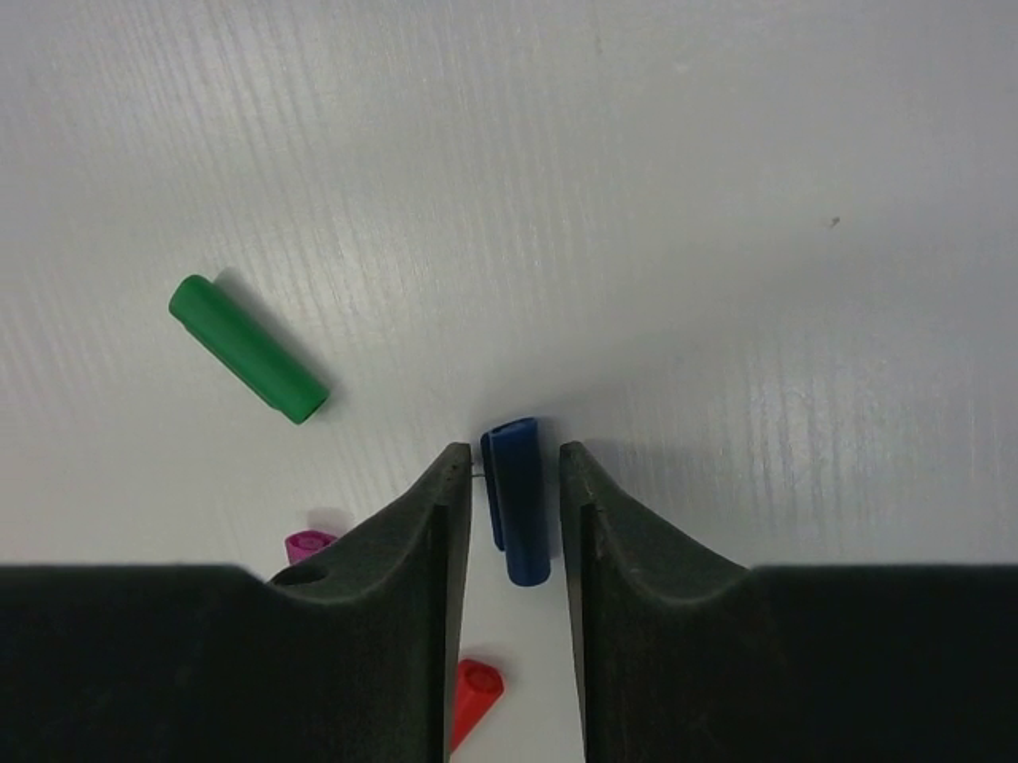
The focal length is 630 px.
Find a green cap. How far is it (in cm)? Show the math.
Location: (213, 318)
Edge pixels: (179, 286), (313, 412)
Span in the image = sqrt((313 - 179)**2 + (412 - 286)**2) = 184 px
Physical span ~ 4.2 cm
Distance = focal length * physical span / span in the image = 630 * 4.2 / 184 = 14.4 cm
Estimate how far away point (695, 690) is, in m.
0.05
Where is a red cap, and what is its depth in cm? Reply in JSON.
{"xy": [479, 682], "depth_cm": 16.5}
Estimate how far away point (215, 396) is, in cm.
16.0
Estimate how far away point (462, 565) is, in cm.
11.8
